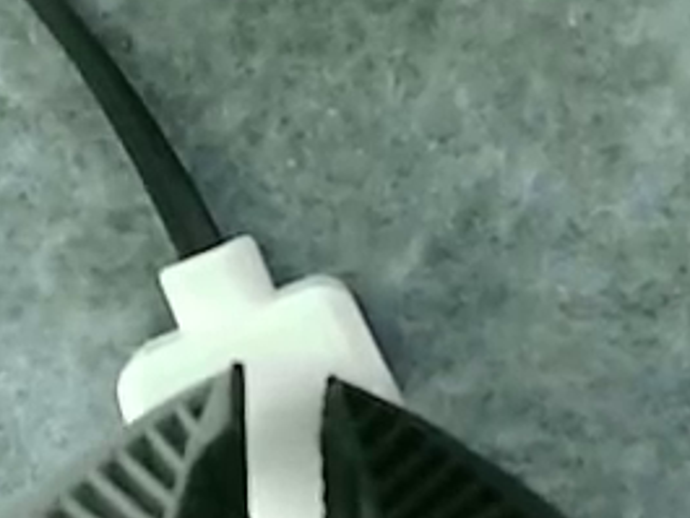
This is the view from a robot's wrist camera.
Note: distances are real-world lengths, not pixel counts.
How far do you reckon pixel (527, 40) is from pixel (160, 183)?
4.4 centimeters

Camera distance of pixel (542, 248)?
13.6 centimeters

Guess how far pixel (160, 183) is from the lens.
13.0 centimeters

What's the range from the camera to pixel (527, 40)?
13.0 centimeters

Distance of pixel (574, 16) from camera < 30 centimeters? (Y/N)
Y

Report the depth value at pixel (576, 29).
13.0 centimeters

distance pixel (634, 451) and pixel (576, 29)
5.1 centimeters

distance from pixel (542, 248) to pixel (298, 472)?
3.8 centimeters

